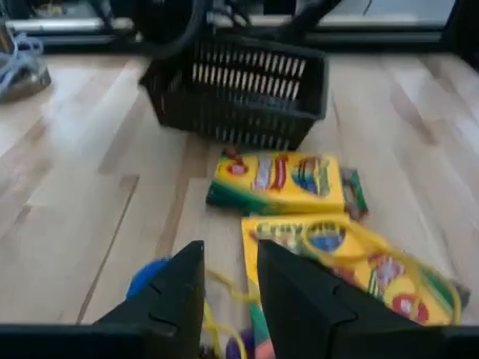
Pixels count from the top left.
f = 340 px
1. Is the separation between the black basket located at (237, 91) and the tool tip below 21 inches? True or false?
true
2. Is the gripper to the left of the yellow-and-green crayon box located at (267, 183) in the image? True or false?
true
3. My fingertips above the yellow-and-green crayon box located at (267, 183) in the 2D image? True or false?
False.
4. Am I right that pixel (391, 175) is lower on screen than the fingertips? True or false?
False.
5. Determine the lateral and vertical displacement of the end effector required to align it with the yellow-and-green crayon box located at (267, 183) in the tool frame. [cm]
To line the gripper up with the yellow-and-green crayon box located at (267, 183) in its own frame, it should move 3.9 centimeters to the right and 2.5 centimeters down.
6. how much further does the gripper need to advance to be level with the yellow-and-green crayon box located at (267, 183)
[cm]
The approach-axis offset between the TCP and the yellow-and-green crayon box located at (267, 183) is 14.6 centimeters.
